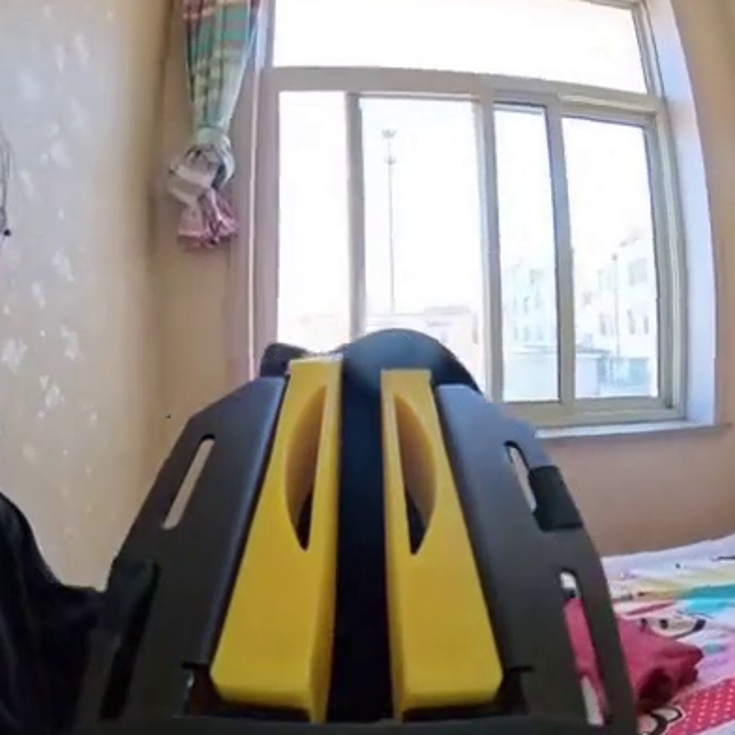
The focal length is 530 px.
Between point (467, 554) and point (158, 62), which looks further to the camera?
point (158, 62)

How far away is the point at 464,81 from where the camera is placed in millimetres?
2027

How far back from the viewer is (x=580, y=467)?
189.5cm

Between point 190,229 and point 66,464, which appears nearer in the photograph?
point 66,464

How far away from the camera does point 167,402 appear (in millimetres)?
1805

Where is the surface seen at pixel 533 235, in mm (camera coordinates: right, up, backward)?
(685, 544, -2082)

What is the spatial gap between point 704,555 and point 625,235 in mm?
1399

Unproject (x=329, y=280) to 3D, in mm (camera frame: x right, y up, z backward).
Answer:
(-148, 336, -2014)

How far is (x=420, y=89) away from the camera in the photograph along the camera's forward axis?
2015 millimetres

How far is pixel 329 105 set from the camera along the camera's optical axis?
78.84 inches

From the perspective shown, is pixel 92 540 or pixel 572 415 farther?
pixel 572 415

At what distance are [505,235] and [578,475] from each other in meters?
0.989

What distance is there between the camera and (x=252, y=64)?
1.805 meters

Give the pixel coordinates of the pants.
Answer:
(360, 567)

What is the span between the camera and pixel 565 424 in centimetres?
197.6

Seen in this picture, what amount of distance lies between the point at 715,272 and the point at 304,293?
5.518ft

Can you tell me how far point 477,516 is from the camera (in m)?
0.080

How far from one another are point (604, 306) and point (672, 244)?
1.442 ft
